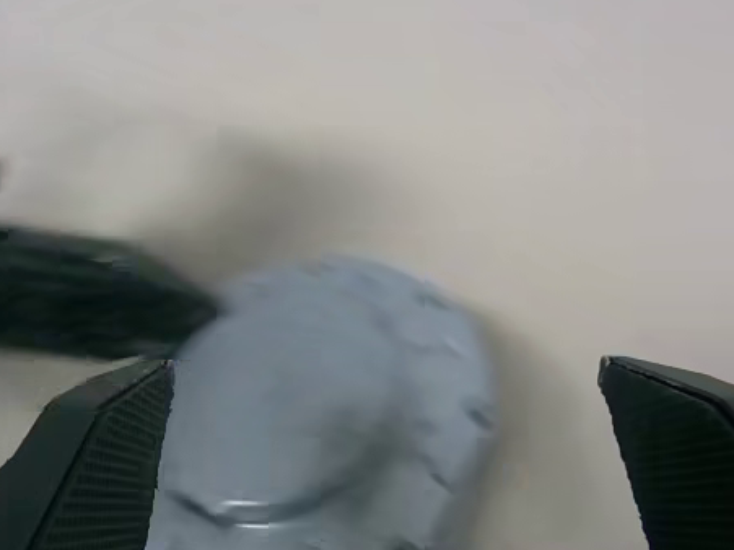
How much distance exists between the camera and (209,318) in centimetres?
15.2

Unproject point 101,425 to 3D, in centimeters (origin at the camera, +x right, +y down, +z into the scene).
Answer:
(-3.0, 1.7, 7.0)

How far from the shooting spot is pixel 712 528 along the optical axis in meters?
0.07

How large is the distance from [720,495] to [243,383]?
0.311 feet

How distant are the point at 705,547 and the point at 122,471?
2.71 inches

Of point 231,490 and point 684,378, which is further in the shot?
point 231,490

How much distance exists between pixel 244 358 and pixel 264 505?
0.04 meters

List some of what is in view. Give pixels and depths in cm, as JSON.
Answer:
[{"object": "lid", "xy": [321, 422], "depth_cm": 13.1}]

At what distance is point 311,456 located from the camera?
0.13 m

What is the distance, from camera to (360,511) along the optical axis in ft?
0.41

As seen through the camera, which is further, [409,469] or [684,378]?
[409,469]

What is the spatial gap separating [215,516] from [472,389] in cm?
6.0

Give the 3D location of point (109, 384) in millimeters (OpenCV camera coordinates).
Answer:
(-34, 15, 82)

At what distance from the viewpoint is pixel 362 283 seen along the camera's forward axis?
16.0cm

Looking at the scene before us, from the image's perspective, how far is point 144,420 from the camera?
0.08 meters

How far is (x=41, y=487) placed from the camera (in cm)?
6.1

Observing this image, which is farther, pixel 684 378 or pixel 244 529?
pixel 244 529

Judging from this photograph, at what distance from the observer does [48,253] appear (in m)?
0.14
